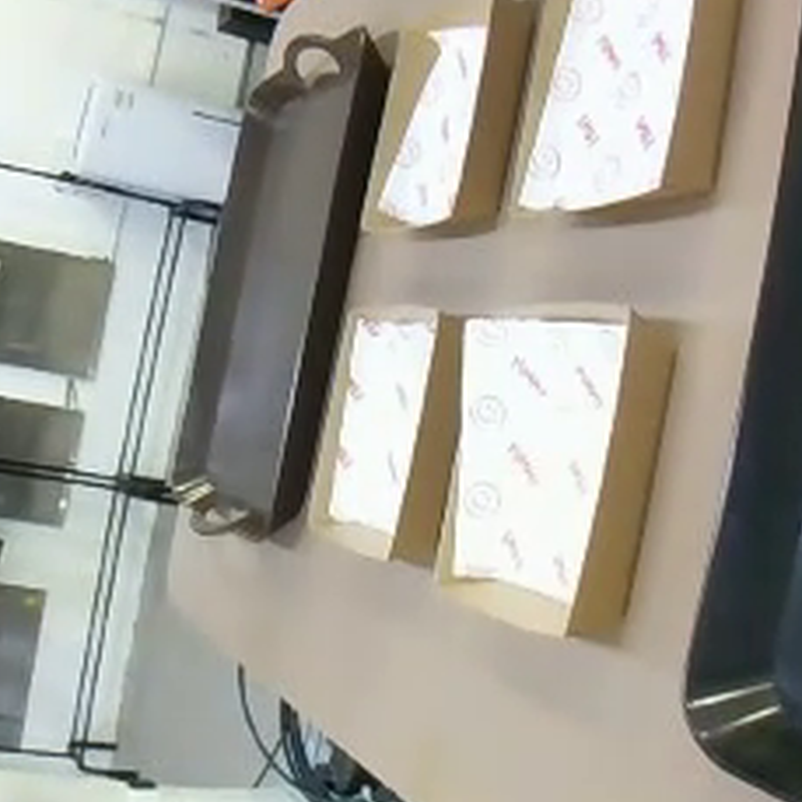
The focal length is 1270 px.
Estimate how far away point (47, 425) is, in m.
4.107
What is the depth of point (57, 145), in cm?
396.3
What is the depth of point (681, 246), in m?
0.538
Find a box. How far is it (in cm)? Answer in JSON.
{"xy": [558, 446], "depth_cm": 58.0}
